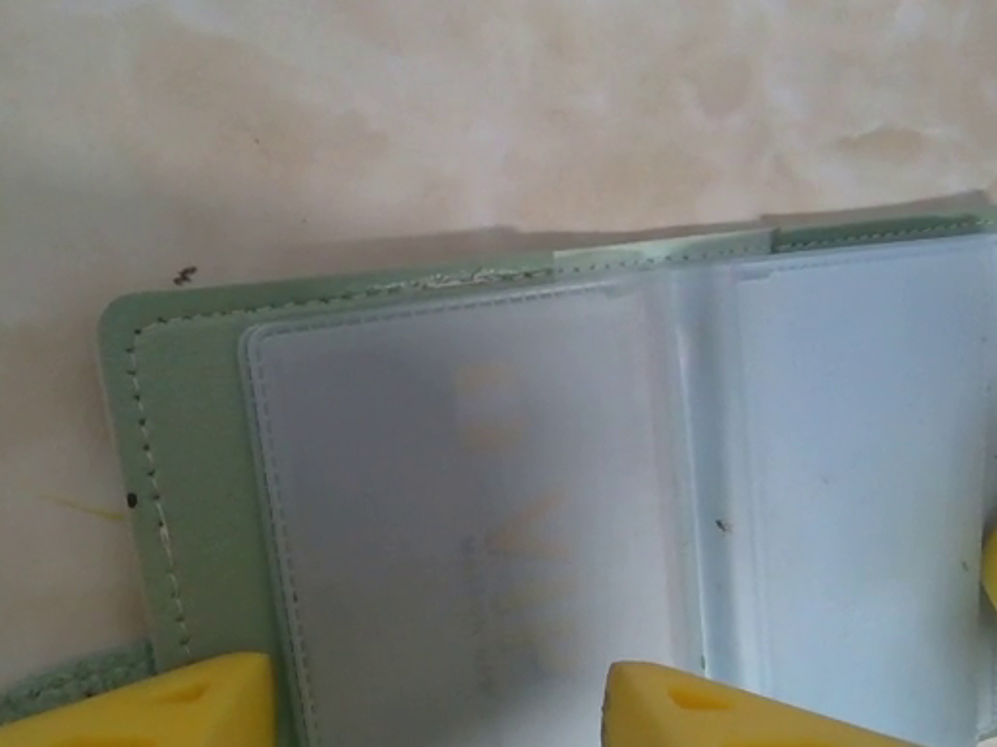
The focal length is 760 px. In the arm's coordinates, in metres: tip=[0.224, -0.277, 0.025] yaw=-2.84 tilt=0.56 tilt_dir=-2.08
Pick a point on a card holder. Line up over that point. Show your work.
Card holder: pixel (198, 525)
Where the gripper would land: (424, 678)
Error right in the picture: about -0.027 m
Error up in the picture: about 0.022 m
Picture right, in the arm's axes = (cos(yaw), sin(yaw)) = (cos(-2.84), sin(-2.84)) = (-0.955, -0.297)
Picture up, in the arm's axes = (-sin(yaw), cos(yaw)) = (0.297, -0.955)
Move = error right * picture right + error up * picture up = -0.027 * (-0.955, -0.297) + 0.022 * (0.297, -0.955) = (0.032, -0.013) m
New position = tip + move = (0.224, -0.277) + (0.032, -0.013) = (0.256, -0.290) m
Distance to move = sqrt(0.032^2 + (-0.013)^2) = 0.035 m
Lined up before the move (within 0.02 m)? 0.035 >= 0.02, so no
